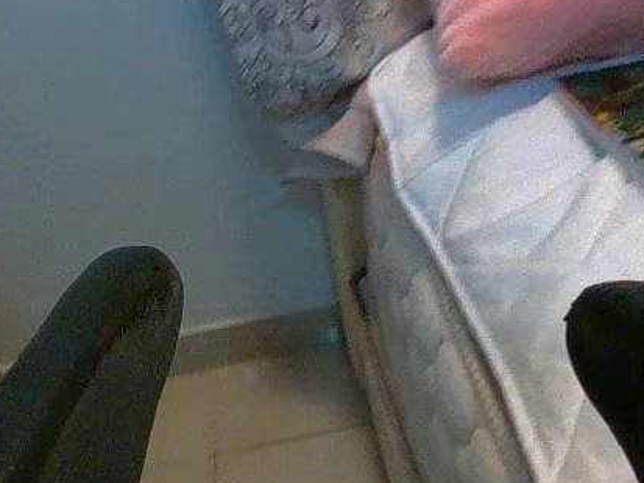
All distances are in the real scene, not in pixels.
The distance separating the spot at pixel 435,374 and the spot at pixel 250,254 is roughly 54.7cm.
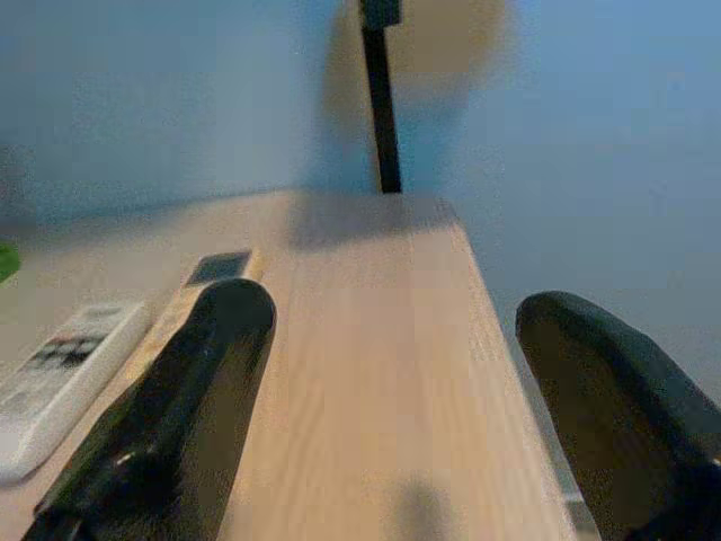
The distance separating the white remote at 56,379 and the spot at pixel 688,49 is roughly 53.7cm.
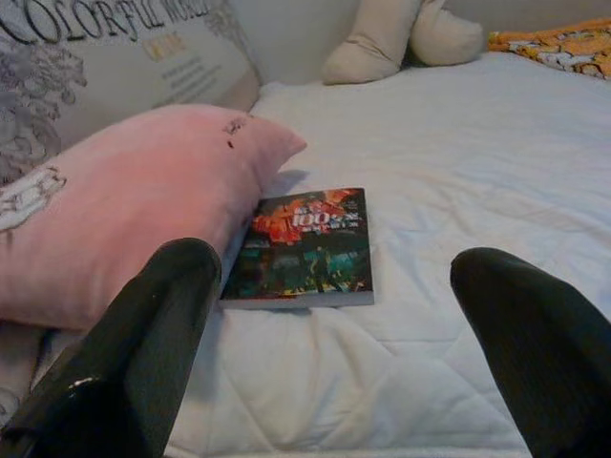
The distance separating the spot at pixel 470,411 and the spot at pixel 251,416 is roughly 16.7cm.
